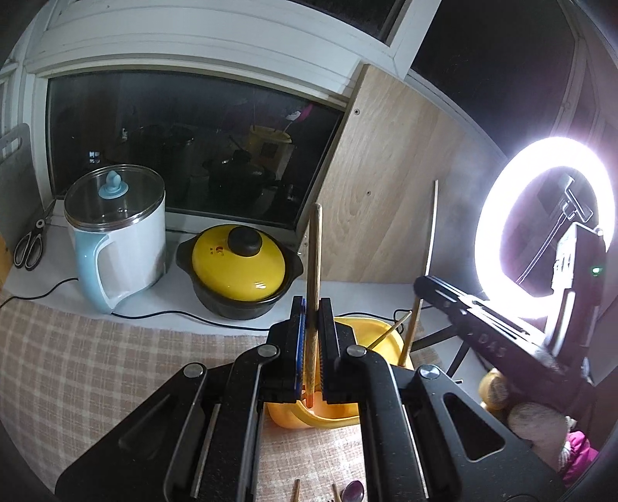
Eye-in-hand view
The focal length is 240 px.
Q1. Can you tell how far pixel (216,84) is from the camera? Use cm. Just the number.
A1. 31

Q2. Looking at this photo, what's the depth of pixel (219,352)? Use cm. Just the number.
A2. 30

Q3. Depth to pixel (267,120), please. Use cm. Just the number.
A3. 38

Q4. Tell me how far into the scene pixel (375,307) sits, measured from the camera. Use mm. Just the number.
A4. 496

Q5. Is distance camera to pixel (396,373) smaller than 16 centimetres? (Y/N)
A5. Y

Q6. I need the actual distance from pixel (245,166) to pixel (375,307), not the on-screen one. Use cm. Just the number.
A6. 40

